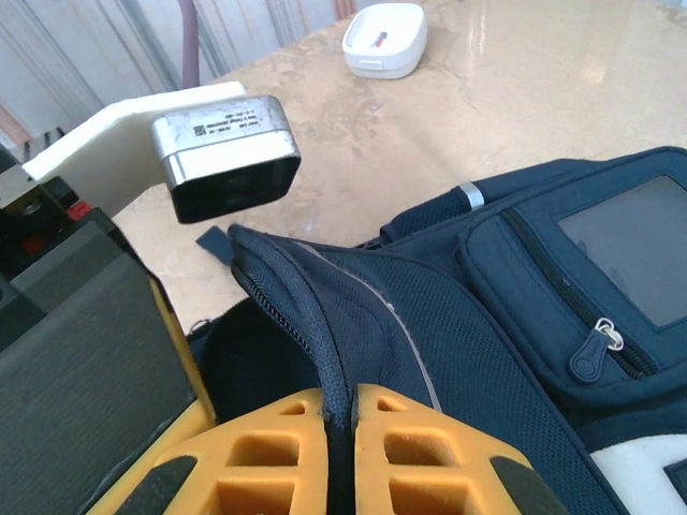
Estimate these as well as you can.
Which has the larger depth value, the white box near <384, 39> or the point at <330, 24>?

The point at <330, 24> is further away.

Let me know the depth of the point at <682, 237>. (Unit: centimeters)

It's roughly 24.1cm from the lens.

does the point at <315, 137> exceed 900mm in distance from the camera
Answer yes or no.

no

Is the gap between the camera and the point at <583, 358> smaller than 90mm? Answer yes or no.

no

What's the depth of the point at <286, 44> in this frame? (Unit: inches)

Somewhere near 26.3in.

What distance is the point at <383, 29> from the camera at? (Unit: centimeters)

Maybe 51.1cm.

